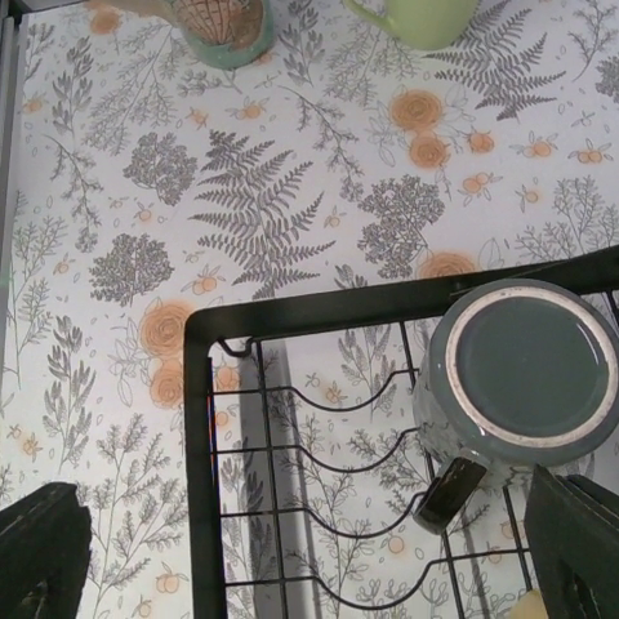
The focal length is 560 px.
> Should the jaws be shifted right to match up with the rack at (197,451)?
no
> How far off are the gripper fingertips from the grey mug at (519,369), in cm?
The distance from the fingertips to the grey mug at (519,369) is 17cm.
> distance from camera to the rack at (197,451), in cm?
The camera sees the rack at (197,451) at a depth of 29cm.
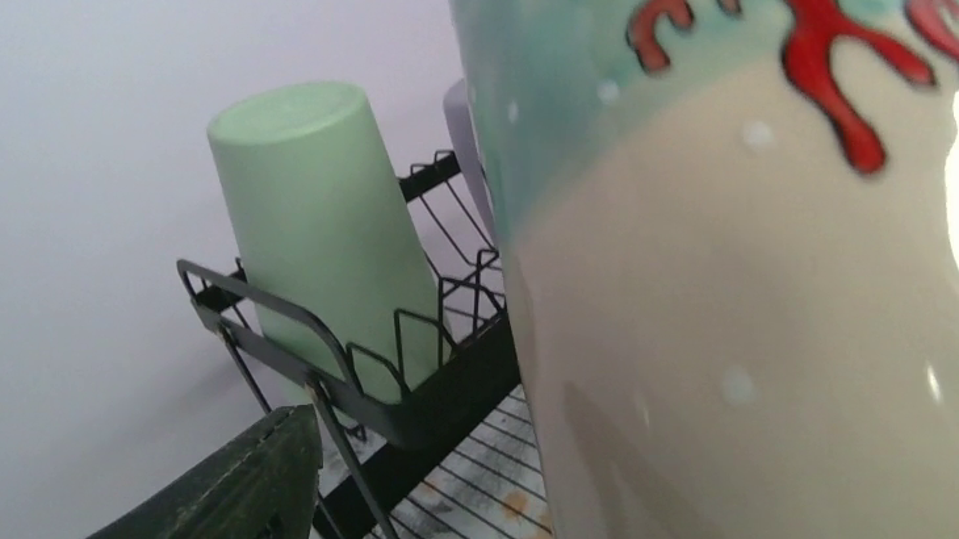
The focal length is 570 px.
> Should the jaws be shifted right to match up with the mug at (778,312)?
yes
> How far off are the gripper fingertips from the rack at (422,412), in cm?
The distance from the fingertips to the rack at (422,412) is 9cm.
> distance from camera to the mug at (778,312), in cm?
The camera sees the mug at (778,312) at a depth of 6cm.
